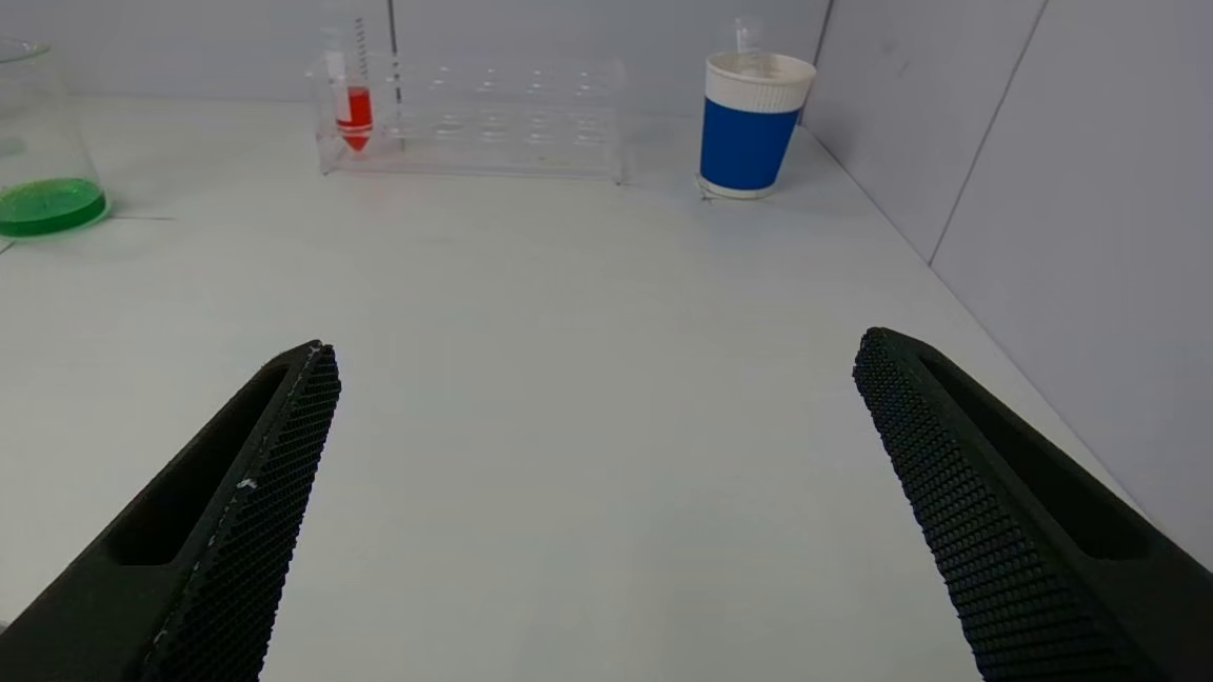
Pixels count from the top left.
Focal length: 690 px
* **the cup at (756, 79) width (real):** 64 millimeters
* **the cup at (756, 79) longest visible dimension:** 109 millimeters
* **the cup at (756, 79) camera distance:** 463 millimeters
